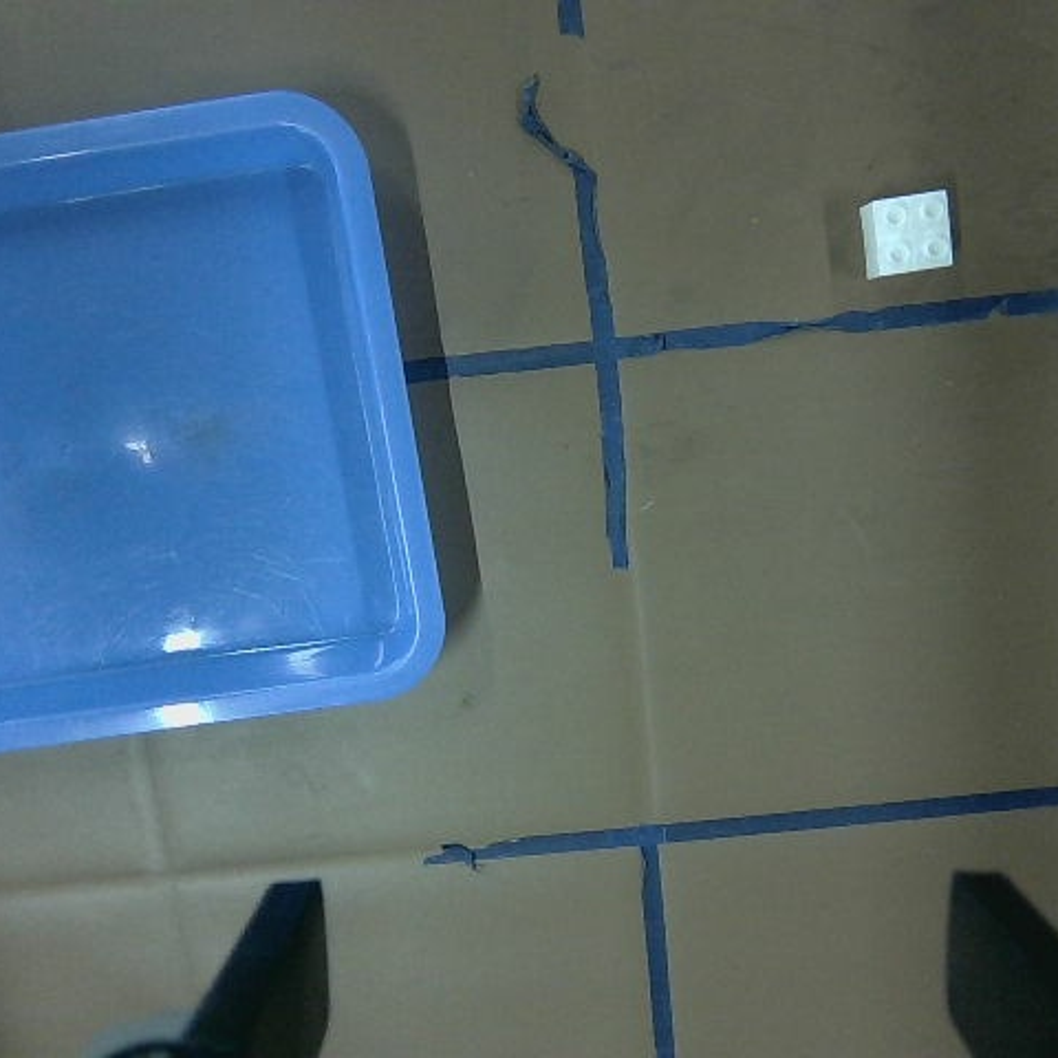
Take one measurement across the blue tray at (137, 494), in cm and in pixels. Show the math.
Physical span ~ 26.3 cm
Edges: (66, 125), (149, 728)
Span in pixels = sqrt((149 - 66)**2 + (728 - 125)**2) = 609 px
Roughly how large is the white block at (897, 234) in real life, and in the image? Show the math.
Physical span ~ 3.4 cm
Edges: (866, 240), (948, 227)
Span in pixels = sqrt((948 - 866)**2 + (240 - 227)**2) = 83 px
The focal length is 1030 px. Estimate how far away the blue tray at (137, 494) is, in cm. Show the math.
Depth = focal length * physical span / span in pixels = 1030 * 26.3 / 609 = 44.5 cm
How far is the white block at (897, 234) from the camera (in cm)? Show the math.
Depth = focal length * physical span / span in pixels = 1030 * 3.4 / 83 = 42.2 cm
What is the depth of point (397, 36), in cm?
44.0
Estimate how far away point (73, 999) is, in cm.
53.2
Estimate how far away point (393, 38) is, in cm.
44.0
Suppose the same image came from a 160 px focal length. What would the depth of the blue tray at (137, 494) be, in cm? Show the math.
Depth = focal length * physical span / span in pixels = 160 * 26.3 / 609 = 6.9 cm
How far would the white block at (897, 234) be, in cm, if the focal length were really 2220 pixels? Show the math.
Depth = focal length * physical span / span in pixels = 2220 * 3.4 / 83 = 90.9 cm
